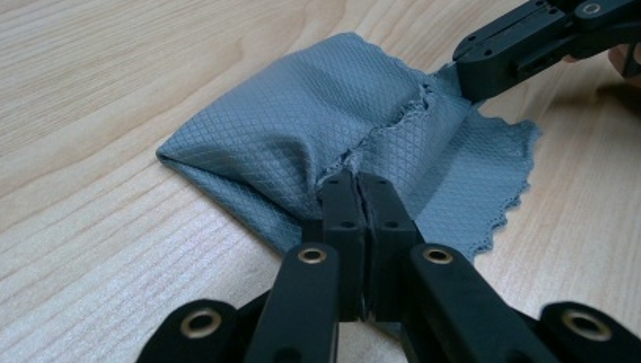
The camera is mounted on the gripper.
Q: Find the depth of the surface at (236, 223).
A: Maybe 0.11 metres.
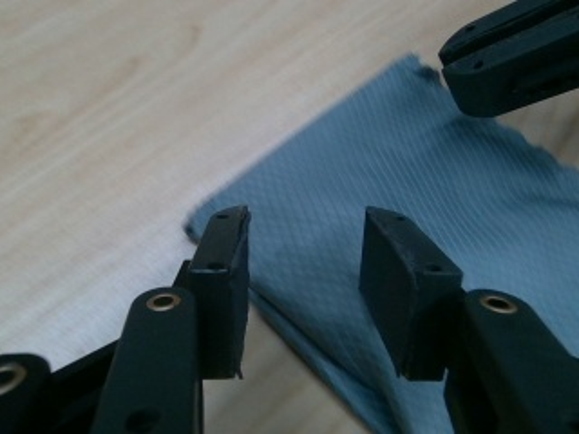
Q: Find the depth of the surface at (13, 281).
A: Maybe 0.12 metres.
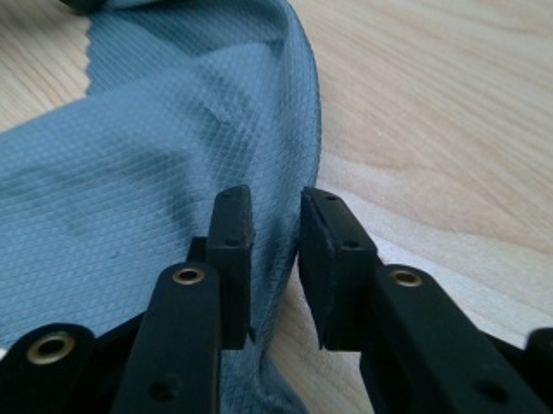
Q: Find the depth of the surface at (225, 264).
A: Maybe 0.08 metres.
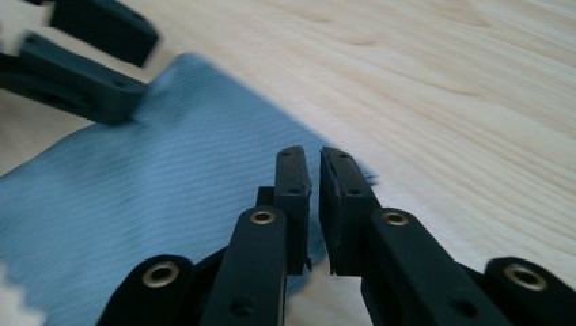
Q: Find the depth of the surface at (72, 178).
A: Maybe 0.13 metres.
